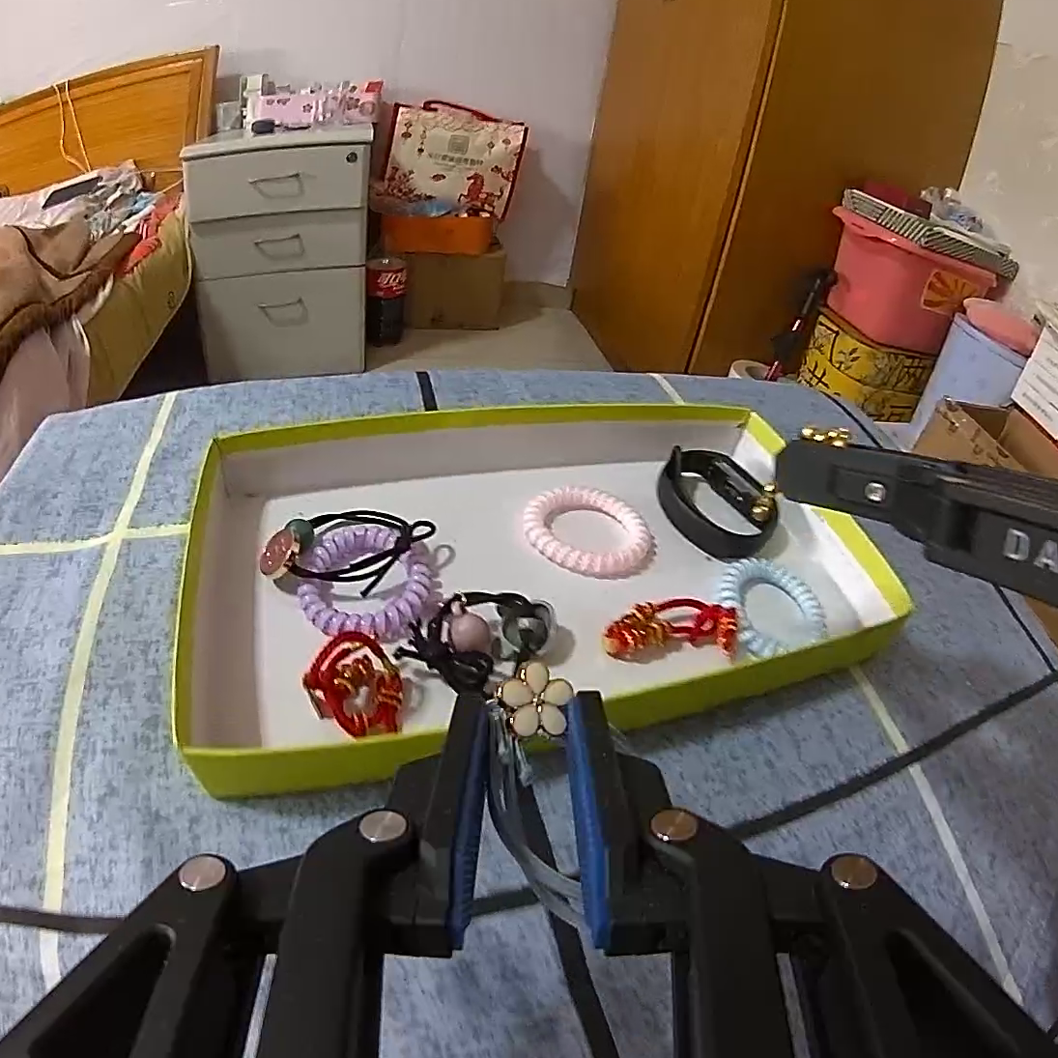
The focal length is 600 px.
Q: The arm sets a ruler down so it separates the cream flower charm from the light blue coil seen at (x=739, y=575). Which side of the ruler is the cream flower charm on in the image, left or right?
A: left
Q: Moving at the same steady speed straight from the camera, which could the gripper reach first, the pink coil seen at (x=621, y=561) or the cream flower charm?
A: the cream flower charm
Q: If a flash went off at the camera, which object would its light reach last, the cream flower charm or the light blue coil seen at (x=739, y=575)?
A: the light blue coil
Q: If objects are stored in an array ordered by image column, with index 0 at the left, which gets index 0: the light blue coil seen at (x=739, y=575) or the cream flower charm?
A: the cream flower charm
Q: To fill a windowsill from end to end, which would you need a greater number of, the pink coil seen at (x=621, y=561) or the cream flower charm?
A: the cream flower charm
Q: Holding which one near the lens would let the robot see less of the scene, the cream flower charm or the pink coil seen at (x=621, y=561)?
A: the pink coil
